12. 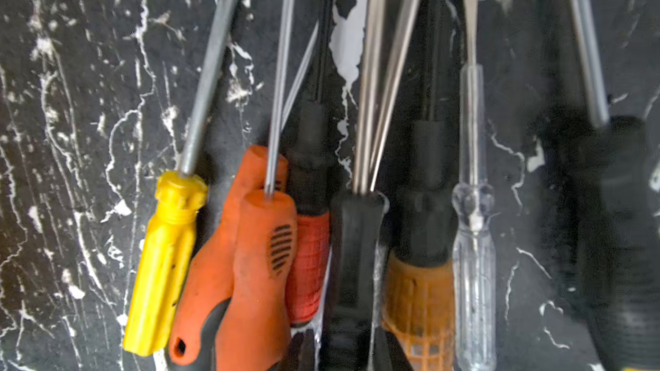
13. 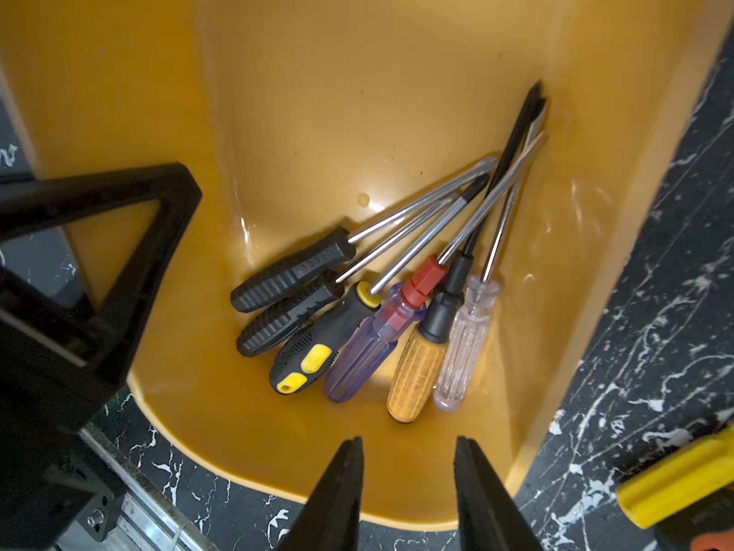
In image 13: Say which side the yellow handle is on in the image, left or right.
right
